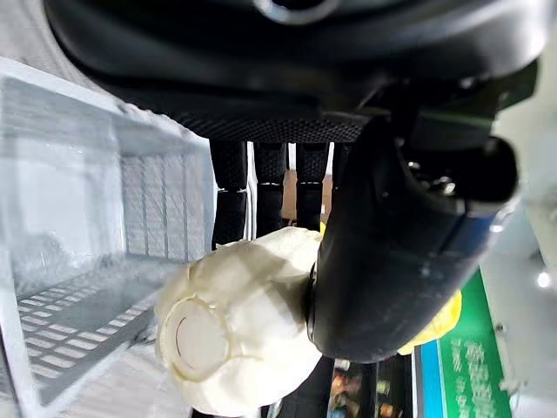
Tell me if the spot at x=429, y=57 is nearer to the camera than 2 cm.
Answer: No.
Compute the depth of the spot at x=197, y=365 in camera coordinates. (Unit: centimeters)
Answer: The camera is 7.9 cm from the spot at x=197, y=365.
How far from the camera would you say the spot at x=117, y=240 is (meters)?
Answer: I'd say 0.492 m.
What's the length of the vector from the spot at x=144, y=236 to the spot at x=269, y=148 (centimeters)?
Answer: ~45.6 cm
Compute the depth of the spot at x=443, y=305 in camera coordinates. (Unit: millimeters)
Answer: Estimated at 61 mm.
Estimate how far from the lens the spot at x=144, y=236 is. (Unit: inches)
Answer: I'd estimate 19.8 in.
